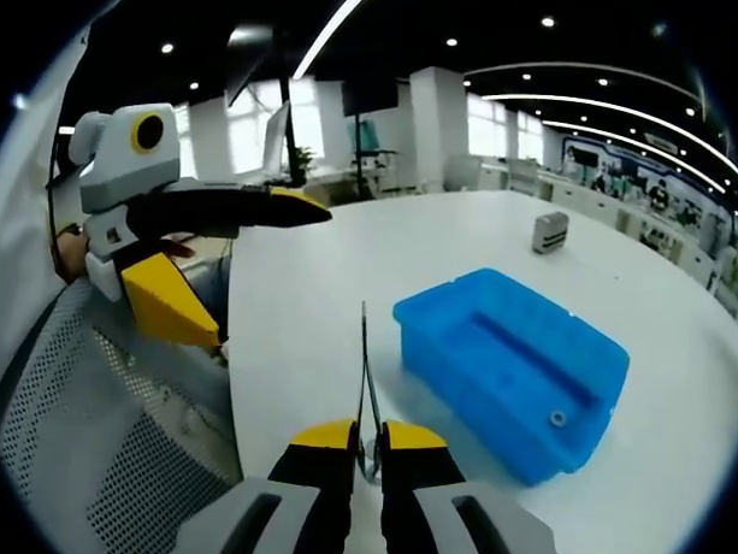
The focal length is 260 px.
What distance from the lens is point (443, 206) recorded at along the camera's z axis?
695 mm

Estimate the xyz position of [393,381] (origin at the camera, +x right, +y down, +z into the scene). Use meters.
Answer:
(0.019, 0.082, 0.188)

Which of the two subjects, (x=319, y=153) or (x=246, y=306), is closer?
(x=246, y=306)

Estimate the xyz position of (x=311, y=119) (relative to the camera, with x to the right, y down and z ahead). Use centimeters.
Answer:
(-92.6, -259.0, 351.2)

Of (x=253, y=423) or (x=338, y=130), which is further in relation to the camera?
(x=338, y=130)

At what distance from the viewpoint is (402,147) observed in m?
4.267

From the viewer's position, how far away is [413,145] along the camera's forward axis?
14.113 feet

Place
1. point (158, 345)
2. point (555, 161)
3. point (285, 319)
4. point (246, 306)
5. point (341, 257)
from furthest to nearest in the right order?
point (555, 161)
point (341, 257)
point (246, 306)
point (285, 319)
point (158, 345)

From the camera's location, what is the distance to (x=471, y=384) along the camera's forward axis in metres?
0.129

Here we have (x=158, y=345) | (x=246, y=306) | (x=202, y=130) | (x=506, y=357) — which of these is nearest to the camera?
(x=158, y=345)

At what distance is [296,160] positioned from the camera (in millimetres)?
813

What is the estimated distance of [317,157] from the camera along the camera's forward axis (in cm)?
380.9

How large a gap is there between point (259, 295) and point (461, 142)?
4411mm

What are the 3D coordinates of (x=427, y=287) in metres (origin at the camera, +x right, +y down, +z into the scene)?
(0.073, 0.012, 0.308)

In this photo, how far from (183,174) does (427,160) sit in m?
3.981

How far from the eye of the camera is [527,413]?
13.9 cm

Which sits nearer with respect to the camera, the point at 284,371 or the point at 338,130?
the point at 284,371

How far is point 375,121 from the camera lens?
12.841ft

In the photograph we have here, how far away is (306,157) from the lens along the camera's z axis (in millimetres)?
2917

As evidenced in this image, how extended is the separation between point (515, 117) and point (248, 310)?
22.015 feet

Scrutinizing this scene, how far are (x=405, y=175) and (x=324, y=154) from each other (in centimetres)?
156.2

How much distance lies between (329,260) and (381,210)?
0.330m

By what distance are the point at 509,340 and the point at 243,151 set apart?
4245 millimetres
